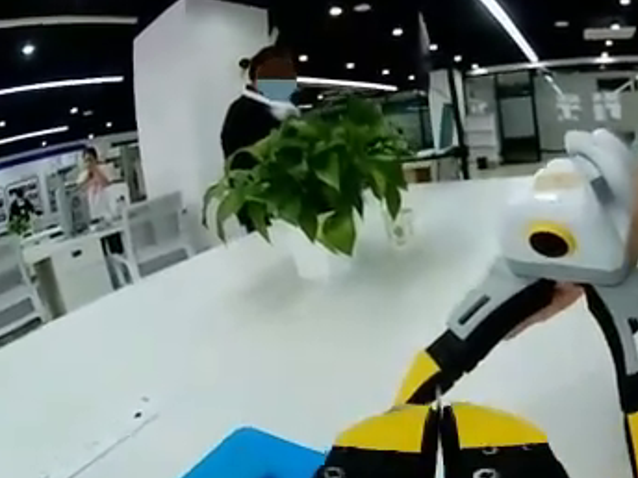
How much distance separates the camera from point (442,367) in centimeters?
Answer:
About 22.7 centimetres
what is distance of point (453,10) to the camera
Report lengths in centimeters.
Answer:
About 406.7 centimetres
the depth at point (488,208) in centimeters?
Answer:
About 105.9 centimetres
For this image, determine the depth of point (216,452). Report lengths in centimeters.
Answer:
About 25.2 centimetres
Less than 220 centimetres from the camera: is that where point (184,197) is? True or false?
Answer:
False
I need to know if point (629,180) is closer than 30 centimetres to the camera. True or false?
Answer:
True
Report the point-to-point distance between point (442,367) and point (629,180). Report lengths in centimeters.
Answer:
About 15.8 centimetres
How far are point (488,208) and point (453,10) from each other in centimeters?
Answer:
About 421.7 centimetres
